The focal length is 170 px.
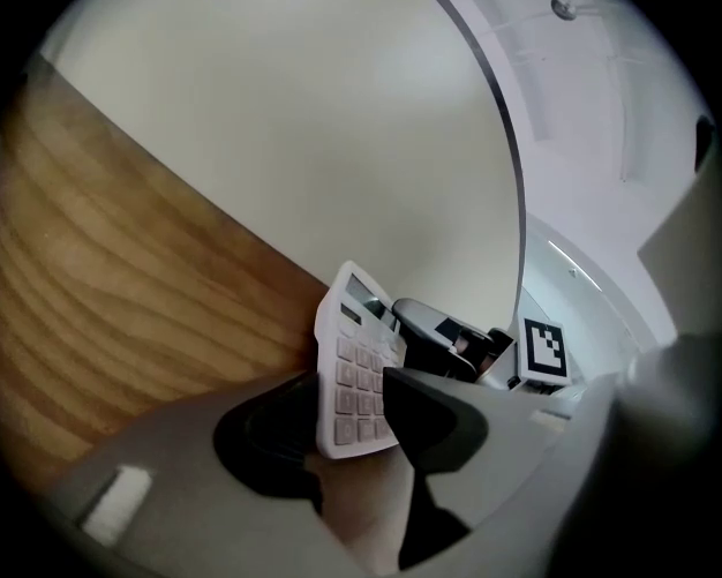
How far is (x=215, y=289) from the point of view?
0.093 meters

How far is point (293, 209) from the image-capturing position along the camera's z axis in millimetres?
136

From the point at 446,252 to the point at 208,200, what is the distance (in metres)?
0.258

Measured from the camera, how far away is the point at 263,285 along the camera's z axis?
0.429 ft

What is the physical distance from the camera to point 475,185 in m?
0.144

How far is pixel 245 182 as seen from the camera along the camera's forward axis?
111 millimetres

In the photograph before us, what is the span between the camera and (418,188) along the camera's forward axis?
0.142 metres

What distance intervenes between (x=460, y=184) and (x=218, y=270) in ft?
0.726

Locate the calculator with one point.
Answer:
(351,368)

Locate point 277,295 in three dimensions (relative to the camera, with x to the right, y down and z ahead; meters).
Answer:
(-0.070, 0.006, 0.138)

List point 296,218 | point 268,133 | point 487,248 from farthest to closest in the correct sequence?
1. point 487,248
2. point 296,218
3. point 268,133

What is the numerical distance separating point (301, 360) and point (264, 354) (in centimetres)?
3.2

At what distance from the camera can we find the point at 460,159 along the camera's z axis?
12.5cm

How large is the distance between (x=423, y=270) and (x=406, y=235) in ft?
0.207

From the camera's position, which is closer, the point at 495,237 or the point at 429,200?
the point at 429,200

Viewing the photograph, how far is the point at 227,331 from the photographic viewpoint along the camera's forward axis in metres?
0.088

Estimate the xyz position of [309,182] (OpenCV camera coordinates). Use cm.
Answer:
(-4.1, -8.5, 12.4)

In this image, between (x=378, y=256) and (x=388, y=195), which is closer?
(x=388, y=195)
